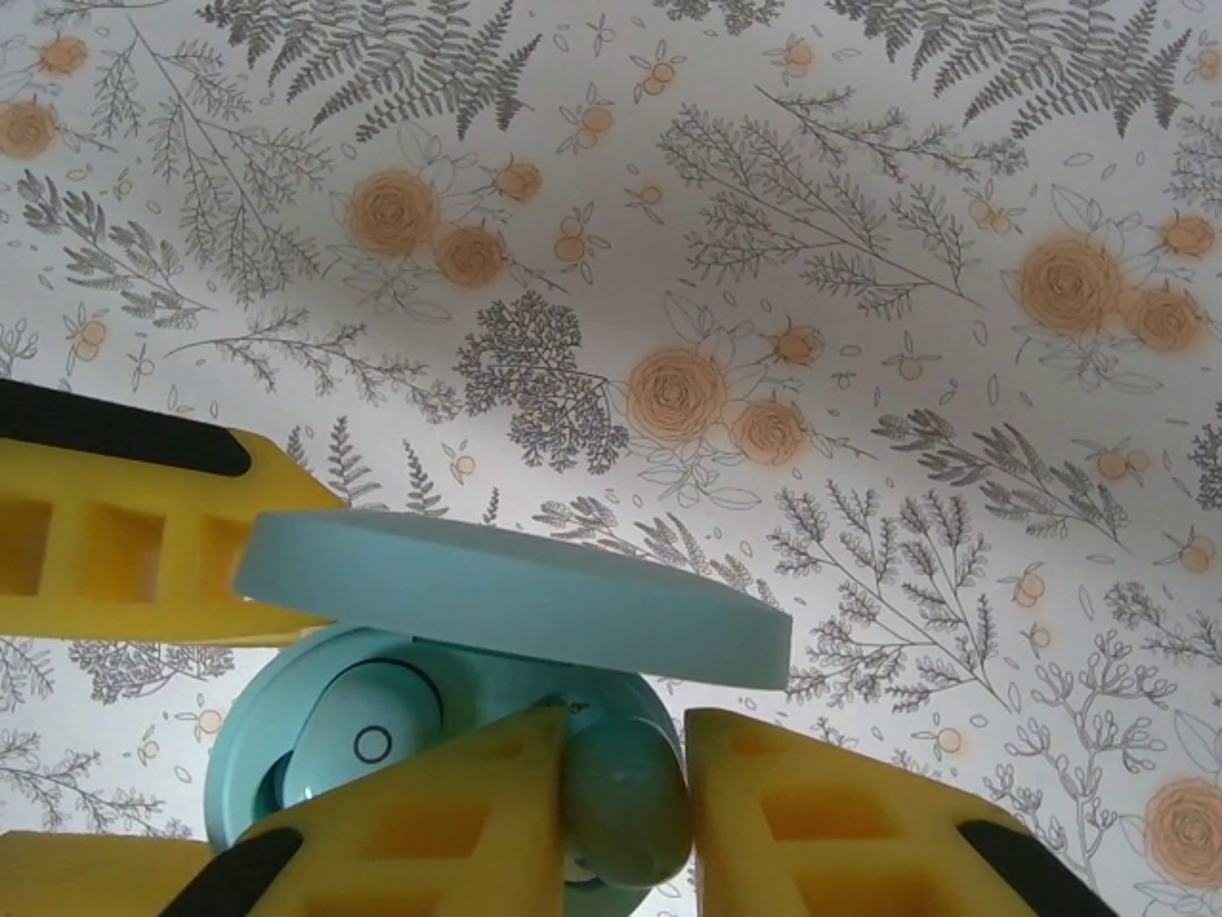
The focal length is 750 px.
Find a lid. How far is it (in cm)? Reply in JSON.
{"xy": [443, 581], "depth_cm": 6.2}
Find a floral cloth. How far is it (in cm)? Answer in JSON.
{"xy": [816, 306], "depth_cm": 31.4}
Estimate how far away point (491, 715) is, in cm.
9.3
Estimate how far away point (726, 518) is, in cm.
30.2
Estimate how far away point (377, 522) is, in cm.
6.9
